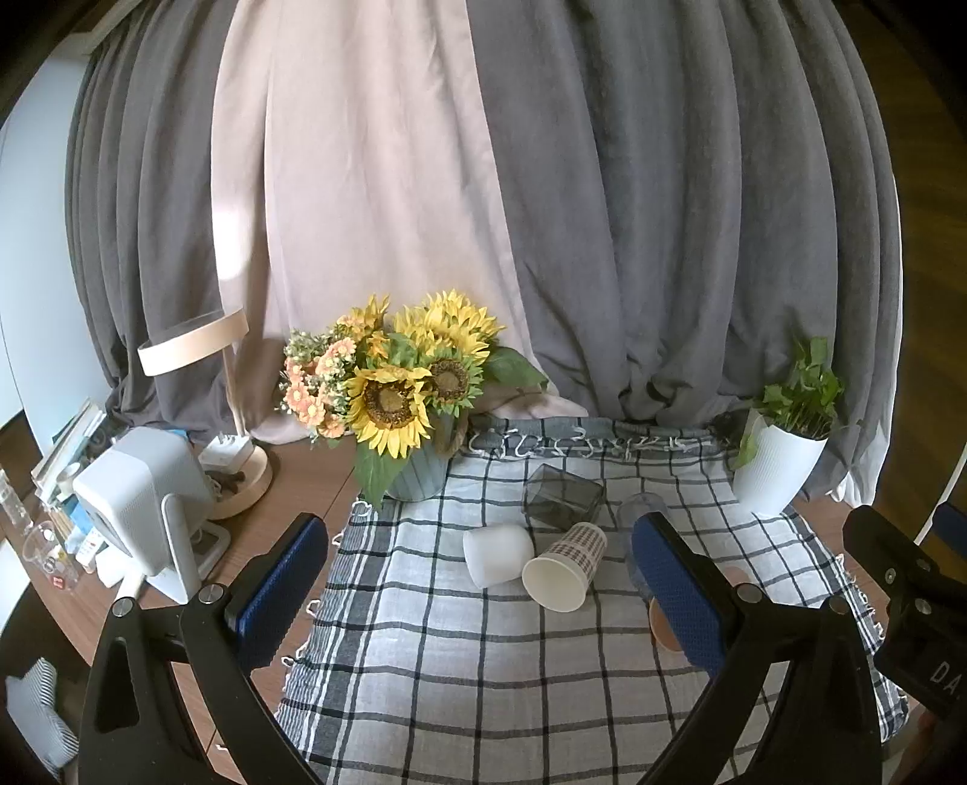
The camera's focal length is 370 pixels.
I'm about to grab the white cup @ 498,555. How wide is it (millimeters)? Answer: 75
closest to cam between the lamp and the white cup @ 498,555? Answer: white cup
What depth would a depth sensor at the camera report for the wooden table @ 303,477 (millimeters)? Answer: 559
